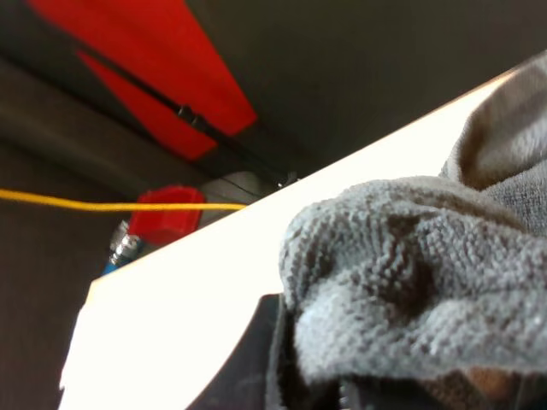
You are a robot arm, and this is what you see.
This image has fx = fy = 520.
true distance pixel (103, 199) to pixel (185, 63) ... 1.3 feet.
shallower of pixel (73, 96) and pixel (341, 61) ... Pixel (341, 61).
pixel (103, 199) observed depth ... 4.3 feet.
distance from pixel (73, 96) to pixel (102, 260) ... 1.3 feet.
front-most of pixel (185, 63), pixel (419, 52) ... Pixel (419, 52).
